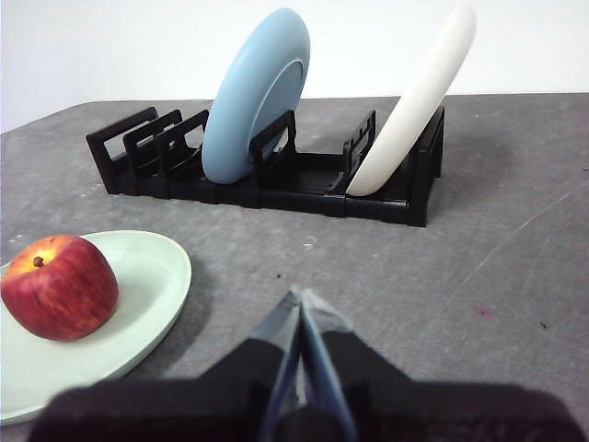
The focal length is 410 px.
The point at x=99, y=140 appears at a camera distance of 49.5 cm.
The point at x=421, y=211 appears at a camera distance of 38.3 cm.
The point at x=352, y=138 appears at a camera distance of 39.5 cm.
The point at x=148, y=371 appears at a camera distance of 28.3 cm.
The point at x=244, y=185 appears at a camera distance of 45.2 cm.
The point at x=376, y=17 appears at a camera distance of 69.6 cm.
